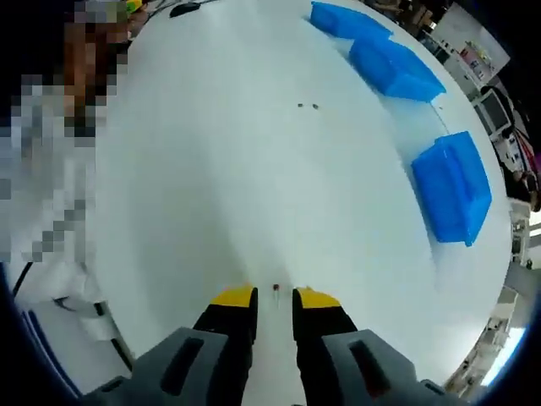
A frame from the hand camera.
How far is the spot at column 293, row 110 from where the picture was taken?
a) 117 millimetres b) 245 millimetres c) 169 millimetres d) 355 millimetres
c) 169 millimetres
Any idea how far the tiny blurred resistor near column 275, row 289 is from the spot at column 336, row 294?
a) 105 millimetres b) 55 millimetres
b) 55 millimetres
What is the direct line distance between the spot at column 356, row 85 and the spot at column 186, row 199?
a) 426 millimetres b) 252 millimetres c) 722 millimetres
b) 252 millimetres
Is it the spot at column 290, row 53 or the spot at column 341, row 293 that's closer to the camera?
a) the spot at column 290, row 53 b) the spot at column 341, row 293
b) the spot at column 341, row 293
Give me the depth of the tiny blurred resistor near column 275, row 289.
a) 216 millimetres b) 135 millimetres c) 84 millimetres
b) 135 millimetres
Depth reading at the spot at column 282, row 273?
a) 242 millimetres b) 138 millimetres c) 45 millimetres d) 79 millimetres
b) 138 millimetres
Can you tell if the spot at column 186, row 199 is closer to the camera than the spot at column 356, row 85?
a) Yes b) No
a) Yes
